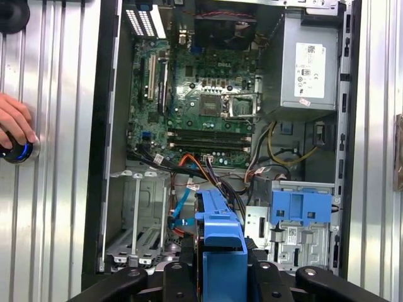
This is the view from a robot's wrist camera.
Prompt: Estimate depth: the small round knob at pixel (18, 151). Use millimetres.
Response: 469

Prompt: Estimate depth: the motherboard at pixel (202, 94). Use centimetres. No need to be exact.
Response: 49

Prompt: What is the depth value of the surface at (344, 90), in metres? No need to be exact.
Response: 0.34

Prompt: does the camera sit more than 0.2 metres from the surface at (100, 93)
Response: yep

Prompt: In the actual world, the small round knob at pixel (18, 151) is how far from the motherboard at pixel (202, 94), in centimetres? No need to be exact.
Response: 37

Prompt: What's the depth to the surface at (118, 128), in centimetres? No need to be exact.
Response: 41

